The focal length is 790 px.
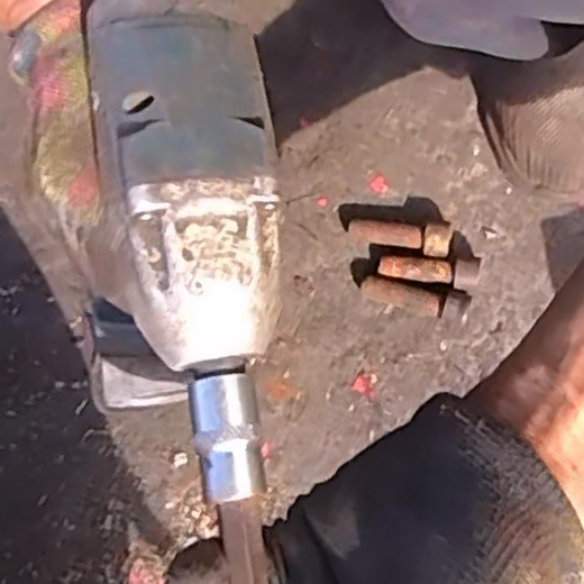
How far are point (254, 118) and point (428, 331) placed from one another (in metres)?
0.27

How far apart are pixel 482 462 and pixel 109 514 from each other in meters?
0.31

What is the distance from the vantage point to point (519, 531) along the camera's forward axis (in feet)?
0.78

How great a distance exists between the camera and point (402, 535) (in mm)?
247

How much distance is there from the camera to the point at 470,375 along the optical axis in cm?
49.3

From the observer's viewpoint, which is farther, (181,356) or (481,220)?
(481,220)

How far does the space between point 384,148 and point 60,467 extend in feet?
0.95

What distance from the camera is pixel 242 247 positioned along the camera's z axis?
250 millimetres

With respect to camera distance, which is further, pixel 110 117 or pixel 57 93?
pixel 57 93

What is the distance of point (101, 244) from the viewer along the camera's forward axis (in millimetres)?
301

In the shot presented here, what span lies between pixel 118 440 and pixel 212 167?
30.6 cm

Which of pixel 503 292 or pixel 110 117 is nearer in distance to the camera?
pixel 110 117

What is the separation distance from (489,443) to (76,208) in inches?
6.73

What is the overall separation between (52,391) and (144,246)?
307 millimetres

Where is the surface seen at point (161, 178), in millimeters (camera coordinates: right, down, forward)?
(-39, -35, 246)

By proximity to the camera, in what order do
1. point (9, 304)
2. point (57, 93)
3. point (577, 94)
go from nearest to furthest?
point (57, 93), point (577, 94), point (9, 304)

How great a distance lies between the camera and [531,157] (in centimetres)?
48.6

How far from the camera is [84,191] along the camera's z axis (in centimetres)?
29.8

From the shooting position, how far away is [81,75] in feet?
1.00

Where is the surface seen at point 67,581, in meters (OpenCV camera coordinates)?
(-0.132, 0.173, 0.501)

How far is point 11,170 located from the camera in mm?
564

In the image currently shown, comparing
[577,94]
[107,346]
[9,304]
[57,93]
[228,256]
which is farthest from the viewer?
[9,304]

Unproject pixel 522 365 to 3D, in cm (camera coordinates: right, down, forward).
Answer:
(8.4, 2.7, 28.0)
